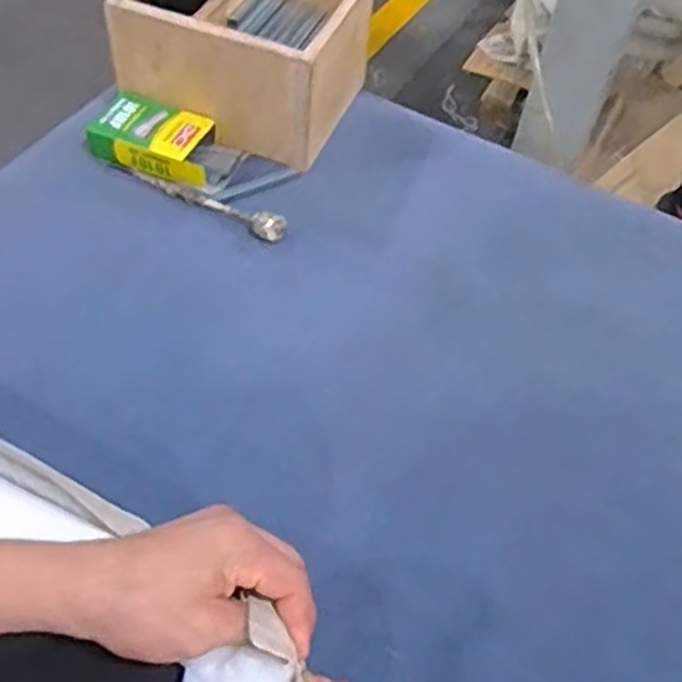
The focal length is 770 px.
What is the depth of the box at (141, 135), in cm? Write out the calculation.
Opposite edges: (84, 137), (205, 170)
True size ≈ 13.0 cm
Size in pixels = √((205 - 84)² + (170 - 137)²) = 125 px
Distance from the camera = focal length × true size / size in pixels = 770 × 13.0 / 125 = 80.1 cm
